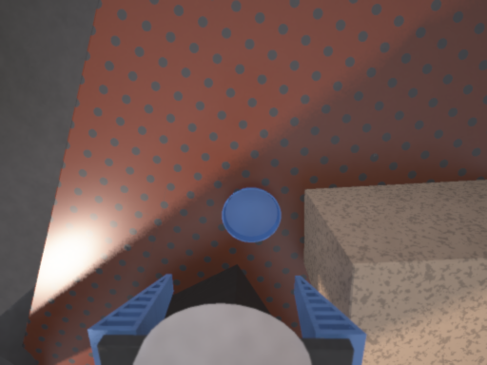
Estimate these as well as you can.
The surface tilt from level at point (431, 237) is 90°.
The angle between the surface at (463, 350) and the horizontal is 0°.
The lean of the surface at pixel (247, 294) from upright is 0°.
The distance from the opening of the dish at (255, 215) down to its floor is 0.6 cm.
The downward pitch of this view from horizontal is 73°.
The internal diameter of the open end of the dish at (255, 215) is 5.1 cm.
